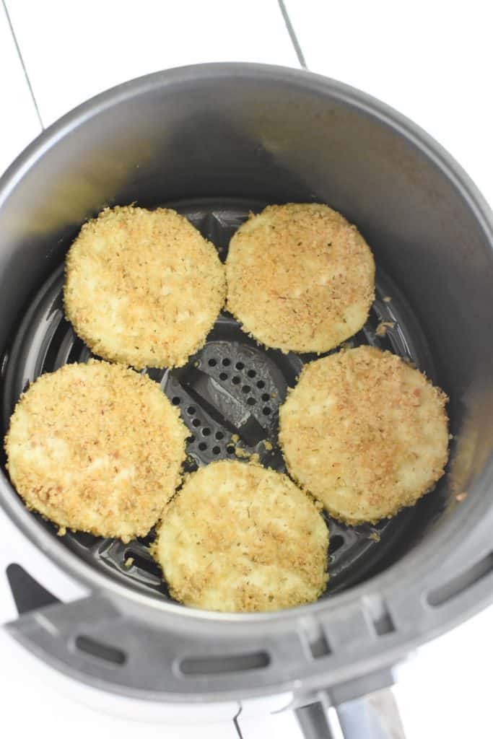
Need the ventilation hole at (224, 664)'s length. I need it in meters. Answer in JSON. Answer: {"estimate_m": 0.031}
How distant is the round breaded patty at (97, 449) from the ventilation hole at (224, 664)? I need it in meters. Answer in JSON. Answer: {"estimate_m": 0.129}
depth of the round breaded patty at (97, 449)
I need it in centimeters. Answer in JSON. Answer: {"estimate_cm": 44.5}
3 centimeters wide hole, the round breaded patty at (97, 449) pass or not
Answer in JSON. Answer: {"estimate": false}
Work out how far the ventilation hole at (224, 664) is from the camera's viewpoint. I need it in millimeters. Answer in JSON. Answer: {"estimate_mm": 349}
